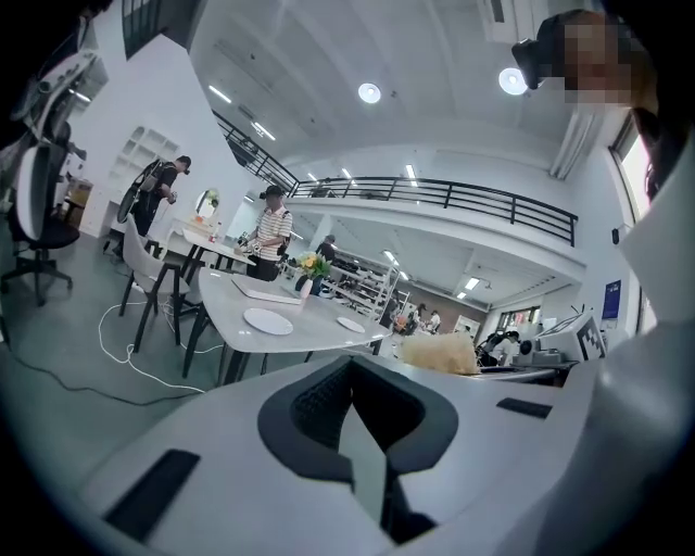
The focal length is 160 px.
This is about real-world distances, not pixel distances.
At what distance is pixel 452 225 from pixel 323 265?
2.57m

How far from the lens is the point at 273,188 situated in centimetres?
155.2

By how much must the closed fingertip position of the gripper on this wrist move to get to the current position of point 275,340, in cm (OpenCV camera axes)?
(-19.2, 10.3, 26.2)

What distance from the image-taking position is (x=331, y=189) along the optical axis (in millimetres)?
4491

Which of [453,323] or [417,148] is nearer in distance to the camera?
[417,148]

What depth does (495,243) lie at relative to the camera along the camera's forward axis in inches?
81.26

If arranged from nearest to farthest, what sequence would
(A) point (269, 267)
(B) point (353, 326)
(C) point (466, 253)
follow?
(B) point (353, 326) < (A) point (269, 267) < (C) point (466, 253)

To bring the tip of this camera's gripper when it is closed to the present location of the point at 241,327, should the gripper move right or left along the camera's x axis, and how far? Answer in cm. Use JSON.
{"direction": "left", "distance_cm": 27.0}

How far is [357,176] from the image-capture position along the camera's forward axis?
14.861ft

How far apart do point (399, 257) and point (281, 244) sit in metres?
4.01

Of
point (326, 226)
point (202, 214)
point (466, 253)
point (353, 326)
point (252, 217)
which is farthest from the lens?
point (252, 217)

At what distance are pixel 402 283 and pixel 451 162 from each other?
417.8 centimetres

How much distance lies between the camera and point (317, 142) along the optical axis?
4.30 m

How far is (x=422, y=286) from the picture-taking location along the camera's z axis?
18.727ft

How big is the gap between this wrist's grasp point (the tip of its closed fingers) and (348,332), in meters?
0.63

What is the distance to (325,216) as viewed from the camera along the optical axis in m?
4.18

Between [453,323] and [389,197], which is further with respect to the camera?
[453,323]

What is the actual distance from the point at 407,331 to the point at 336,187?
496.4cm

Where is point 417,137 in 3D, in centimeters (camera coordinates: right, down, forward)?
(164.3, -339.8, 309.1)

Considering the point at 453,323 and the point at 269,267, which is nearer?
the point at 269,267

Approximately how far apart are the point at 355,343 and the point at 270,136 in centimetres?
678.5

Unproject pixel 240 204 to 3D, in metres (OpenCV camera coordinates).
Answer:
(-2.365, -1.584, 3.017)

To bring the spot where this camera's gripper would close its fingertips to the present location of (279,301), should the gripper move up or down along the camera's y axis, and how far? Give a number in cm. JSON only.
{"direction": "down", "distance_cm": 5.5}

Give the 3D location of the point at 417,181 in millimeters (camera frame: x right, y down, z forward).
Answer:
(1477, -2083, 3131)

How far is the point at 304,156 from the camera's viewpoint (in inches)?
191.16

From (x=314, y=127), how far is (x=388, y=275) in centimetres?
496.1

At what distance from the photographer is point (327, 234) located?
13.821ft
